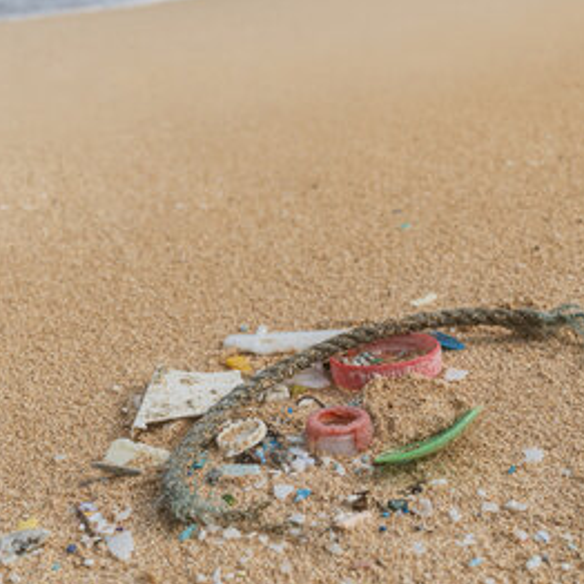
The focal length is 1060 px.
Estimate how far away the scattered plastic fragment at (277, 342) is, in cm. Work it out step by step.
Edges: (225, 337), (341, 333)
True span: about 5.6 cm
Span in pixels = sqrt((341 - 225)^2 + (337 - 333)^2) = 116 px
Depth = focal length * true span / span in pixels = 1060 * 5.6 / 116 = 51.2 cm
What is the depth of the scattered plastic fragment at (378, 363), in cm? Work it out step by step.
Edges: (328, 370), (442, 352)
True span: about 5.1 cm
Span in pixels = sqrt((442 - 328)^2 + (370 - 352)^2) = 115 px
Depth = focal length * true span / span in pixels = 1060 * 5.1 / 115 = 47.0 cm
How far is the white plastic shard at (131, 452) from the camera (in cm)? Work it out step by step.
Edges: (105, 450), (165, 462)
True span: about 2.5 cm
Span in pixels = sqrt((165 - 105)^2 + (462 - 450)^2) = 61 px
Depth = focal length * true span / span in pixels = 1060 * 2.5 / 61 = 43.4 cm
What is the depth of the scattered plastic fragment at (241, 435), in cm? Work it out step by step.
Edges: (216, 448), (266, 424)
True span: about 2.3 cm
Span in pixels = sqrt((266 - 216)^2 + (448 - 424)^2) = 55 px
Depth = focal length * true span / span in pixels = 1060 * 2.3 / 55 = 44.3 cm
